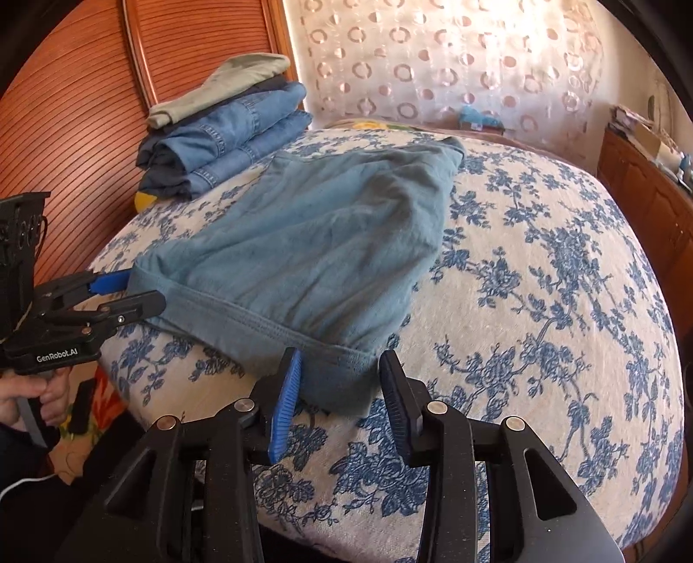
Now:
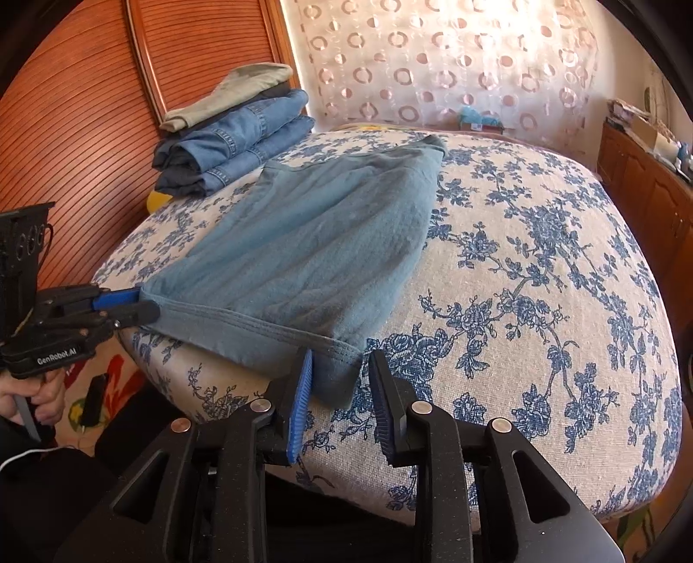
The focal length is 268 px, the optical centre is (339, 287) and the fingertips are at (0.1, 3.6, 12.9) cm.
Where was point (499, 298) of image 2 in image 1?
[522, 345]
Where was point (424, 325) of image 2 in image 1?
[440, 381]
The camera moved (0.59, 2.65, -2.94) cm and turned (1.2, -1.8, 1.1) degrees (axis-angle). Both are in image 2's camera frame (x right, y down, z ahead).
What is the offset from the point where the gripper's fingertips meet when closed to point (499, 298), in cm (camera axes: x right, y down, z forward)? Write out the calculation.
Same point in image 1: (522, 345)
Lens distortion: too large to triangulate
Depth by eye ≈ 14.7 cm
Right of the camera ≈ 10.1 cm
Down from the camera ≈ 0.7 cm
Offset = (right, down, depth) − fingertips = (10.1, 0.7, 14.7) − (0.1, 3.6, 12.9) = (10.0, -2.9, 1.8) cm
Between the fingers? no
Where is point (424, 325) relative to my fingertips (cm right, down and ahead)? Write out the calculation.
Same point in image 1: (440, 381)
Lens distortion: too large to triangulate
Depth by eye ≈ 14.6 cm
Right of the camera ≈ 4.8 cm
Down from the camera ≈ 2.1 cm
Offset = (right, down, depth) − fingertips = (4.8, 2.1, 14.6) − (0.1, 3.6, 12.9) = (4.7, -1.5, 1.7) cm
Between the fingers? no
